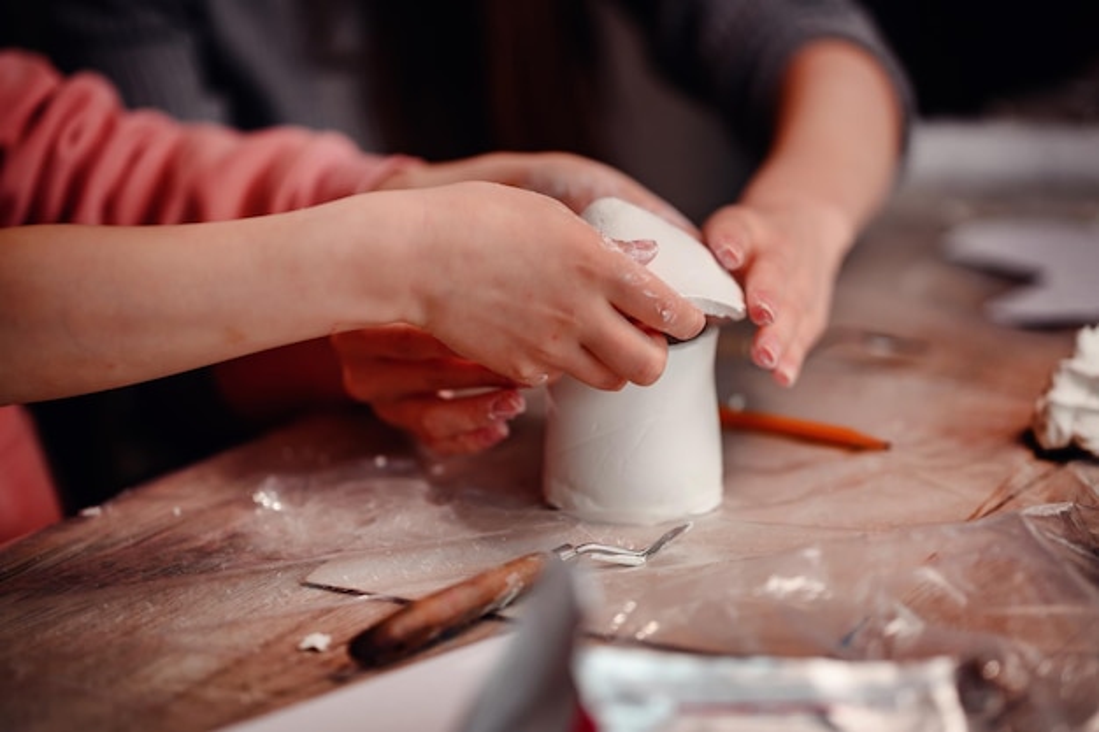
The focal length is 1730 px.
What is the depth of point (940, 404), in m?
0.975
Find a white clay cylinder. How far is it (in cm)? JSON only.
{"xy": [652, 420], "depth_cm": 84.5}
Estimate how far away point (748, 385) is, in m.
1.025
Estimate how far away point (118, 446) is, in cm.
114.9
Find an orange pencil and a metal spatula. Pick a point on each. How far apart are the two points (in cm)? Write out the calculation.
Orange pencil: pixel (799, 429), depth ≈ 94.8 cm
Metal spatula: pixel (478, 601), depth ≈ 74.2 cm
Gap in the image plane ≈ 18.1 cm
Depth gap = 94.8 - 74.2 = 20.6 cm
Distance = √(gap in the image plane² + depth gap²) = √(18.1² + 20.6²) = 27.4 cm
